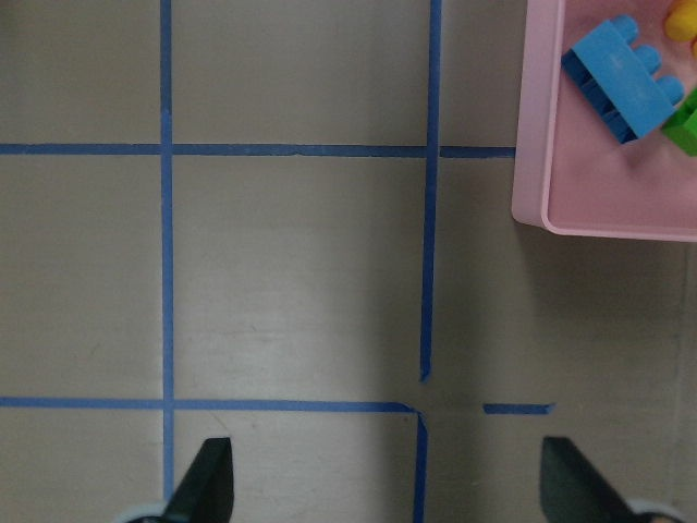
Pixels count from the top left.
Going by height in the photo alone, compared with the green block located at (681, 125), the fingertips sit lower.
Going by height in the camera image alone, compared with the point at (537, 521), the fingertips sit higher.
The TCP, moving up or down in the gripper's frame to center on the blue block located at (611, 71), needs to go 18.5 centimetres up.
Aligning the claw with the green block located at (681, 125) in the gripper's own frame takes 26.5 centimetres to the right and 14.3 centimetres up.
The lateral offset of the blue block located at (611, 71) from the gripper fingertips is 19.8 centimetres to the right.
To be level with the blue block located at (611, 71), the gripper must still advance 27.6 centimetres.
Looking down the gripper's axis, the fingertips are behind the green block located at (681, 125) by 28.6 centimetres.
